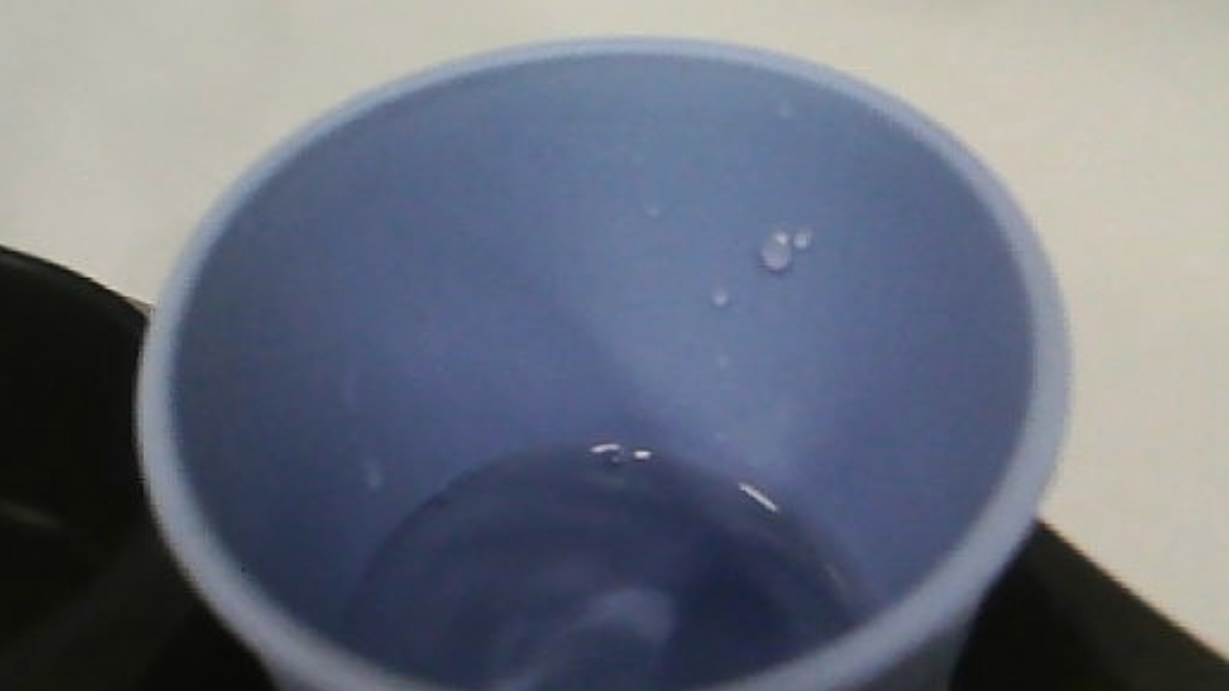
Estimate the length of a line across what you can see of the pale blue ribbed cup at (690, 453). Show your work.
Actual size ≈ 8.0 cm
Edge pixels: (142, 453), (1055, 453)
Apparent size = 1055 - 142 = 913 px
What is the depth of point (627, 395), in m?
0.161
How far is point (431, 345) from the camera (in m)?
0.148
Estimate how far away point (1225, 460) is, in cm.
42.0
